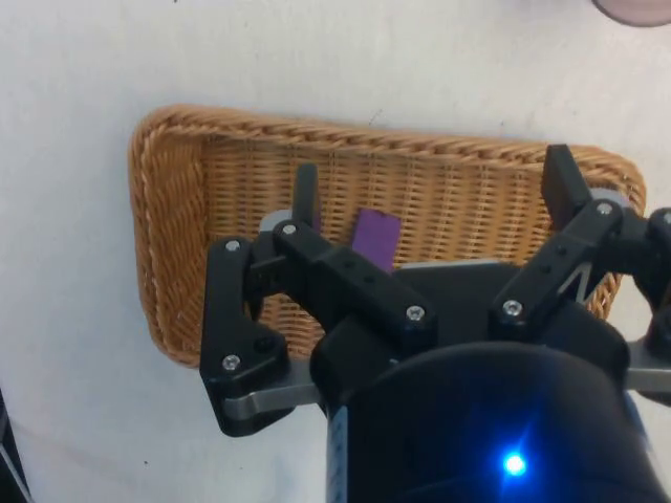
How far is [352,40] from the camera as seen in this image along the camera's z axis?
15.21 inches

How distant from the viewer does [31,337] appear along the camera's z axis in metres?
0.520

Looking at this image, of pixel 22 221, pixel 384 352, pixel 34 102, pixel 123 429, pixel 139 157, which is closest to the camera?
pixel 384 352

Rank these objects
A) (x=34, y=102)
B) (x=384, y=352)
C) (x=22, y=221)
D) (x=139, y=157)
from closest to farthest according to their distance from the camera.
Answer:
(x=384, y=352)
(x=139, y=157)
(x=34, y=102)
(x=22, y=221)

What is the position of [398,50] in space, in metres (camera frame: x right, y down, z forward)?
(0.037, -0.128, 0.388)

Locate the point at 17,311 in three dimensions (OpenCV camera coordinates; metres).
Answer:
(-0.252, 0.039, 0.507)

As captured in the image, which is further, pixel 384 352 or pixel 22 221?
pixel 22 221

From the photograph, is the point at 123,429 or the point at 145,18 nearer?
the point at 145,18

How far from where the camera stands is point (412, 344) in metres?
0.132

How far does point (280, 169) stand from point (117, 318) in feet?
0.630

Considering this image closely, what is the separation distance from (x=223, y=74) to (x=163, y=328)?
0.172m

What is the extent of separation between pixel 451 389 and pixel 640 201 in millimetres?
298

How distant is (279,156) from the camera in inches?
16.33

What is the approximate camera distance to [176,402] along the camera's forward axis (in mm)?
548

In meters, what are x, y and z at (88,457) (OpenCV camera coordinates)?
(-0.228, 0.179, 0.589)

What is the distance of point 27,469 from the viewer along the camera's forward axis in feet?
1.977

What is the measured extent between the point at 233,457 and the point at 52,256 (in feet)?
0.779

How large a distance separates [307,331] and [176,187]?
0.472 ft

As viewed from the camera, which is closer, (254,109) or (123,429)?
(254,109)

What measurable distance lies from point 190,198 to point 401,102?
150 millimetres

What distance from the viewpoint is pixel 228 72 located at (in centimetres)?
40.1

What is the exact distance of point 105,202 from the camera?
17.84 inches

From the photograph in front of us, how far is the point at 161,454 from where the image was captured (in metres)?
0.581
